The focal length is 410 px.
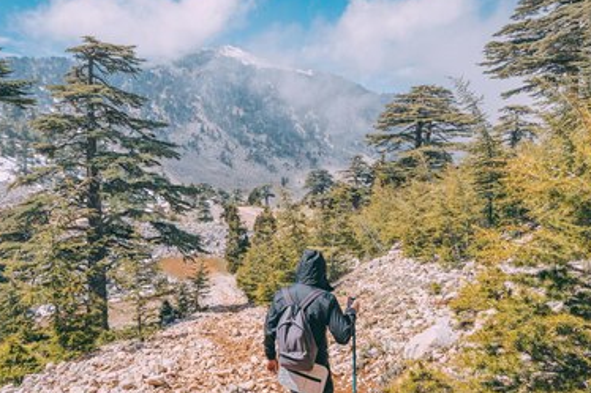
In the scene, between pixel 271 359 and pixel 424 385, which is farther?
pixel 271 359

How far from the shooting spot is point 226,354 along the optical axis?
769cm

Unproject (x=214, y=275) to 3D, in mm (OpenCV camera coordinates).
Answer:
(-8469, 8078, 40289)

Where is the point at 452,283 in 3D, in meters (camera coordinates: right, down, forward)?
(3.20, 1.87, 9.38)

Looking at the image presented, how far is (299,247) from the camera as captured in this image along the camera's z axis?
49.5ft

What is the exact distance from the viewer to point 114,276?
900cm

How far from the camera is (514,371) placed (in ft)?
10.8

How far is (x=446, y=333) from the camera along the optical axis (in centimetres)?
601

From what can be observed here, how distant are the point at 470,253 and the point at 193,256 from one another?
29.5 ft

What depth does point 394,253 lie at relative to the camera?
53.6 ft

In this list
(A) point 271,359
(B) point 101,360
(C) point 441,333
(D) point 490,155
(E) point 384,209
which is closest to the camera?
(A) point 271,359

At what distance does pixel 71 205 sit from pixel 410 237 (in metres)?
11.3

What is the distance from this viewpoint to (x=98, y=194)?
13059 millimetres

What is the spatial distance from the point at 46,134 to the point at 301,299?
1298cm

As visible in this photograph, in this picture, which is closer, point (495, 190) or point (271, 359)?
point (271, 359)

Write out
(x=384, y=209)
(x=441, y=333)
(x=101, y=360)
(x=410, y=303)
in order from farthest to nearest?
(x=384, y=209) → (x=410, y=303) → (x=101, y=360) → (x=441, y=333)

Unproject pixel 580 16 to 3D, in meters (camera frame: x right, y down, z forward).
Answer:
(10.48, -6.79, 18.12)

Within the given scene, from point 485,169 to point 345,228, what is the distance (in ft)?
23.6

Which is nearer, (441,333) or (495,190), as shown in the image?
(441,333)

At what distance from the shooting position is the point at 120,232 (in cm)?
1350

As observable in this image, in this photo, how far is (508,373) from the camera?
10.7ft

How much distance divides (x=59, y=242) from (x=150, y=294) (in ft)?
9.27

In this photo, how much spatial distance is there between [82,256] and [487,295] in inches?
350
